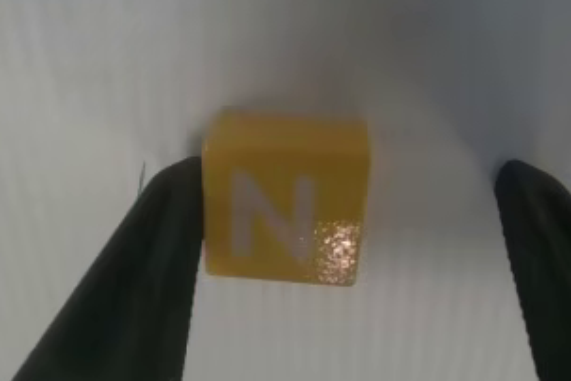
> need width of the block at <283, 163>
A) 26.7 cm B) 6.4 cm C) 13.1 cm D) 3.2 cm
D)
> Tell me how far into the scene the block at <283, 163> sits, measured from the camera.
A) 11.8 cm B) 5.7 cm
A)
